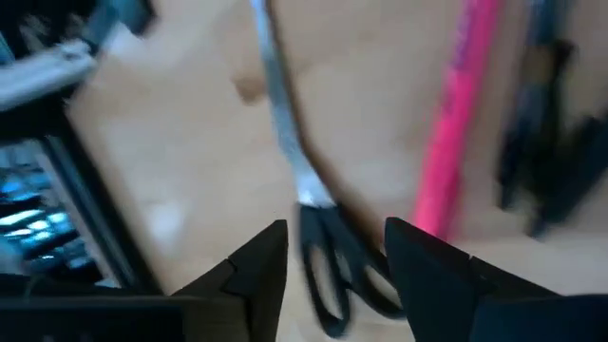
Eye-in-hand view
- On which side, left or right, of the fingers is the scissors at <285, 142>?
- left
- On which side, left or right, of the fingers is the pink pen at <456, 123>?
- right
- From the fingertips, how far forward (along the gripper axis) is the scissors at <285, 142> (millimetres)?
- About 49 millimetres.
